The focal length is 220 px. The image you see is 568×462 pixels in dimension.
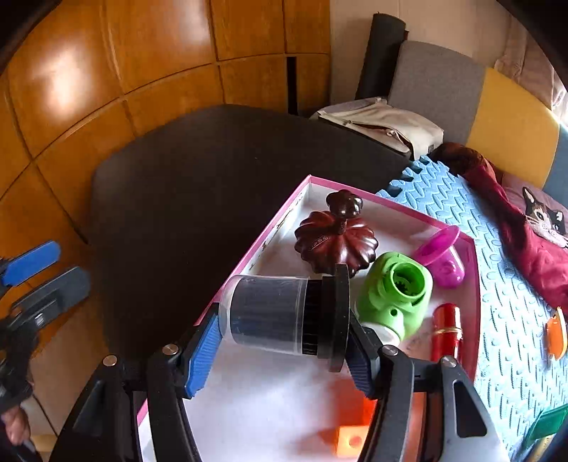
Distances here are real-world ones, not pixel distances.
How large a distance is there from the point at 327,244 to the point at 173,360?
0.380ft

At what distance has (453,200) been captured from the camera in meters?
0.23

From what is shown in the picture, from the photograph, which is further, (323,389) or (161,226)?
(161,226)

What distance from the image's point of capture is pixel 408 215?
18.0cm

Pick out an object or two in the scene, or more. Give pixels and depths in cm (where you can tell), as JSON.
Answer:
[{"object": "beige bag", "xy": [383, 121]}, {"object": "dark brown pumpkin-shaped lid", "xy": [336, 242], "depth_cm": 14.6}, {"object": "maroon cloth", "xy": [525, 242]}, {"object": "blue foam mat", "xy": [497, 249]}, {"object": "cat-print cushion", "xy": [547, 217]}, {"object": "pink-rimmed white tray", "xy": [266, 242], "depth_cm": 17.3}]

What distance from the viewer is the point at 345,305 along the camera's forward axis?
0.09 metres

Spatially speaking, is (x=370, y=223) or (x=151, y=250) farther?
(x=151, y=250)

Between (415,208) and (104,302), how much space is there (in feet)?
1.24

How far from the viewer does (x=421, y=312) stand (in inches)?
4.53

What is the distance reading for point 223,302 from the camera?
0.11m

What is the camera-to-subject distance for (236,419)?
0.355ft

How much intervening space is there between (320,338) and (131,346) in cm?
17.4

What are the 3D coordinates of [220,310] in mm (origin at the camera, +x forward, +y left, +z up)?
(106, 30, -32)

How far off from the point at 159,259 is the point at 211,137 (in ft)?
1.06

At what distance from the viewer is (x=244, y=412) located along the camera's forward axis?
11.1cm

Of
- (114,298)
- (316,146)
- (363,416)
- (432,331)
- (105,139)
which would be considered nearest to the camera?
(363,416)

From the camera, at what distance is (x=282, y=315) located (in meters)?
0.10

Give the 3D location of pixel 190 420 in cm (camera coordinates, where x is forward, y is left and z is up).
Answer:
(10.5, 6.1, -11.8)
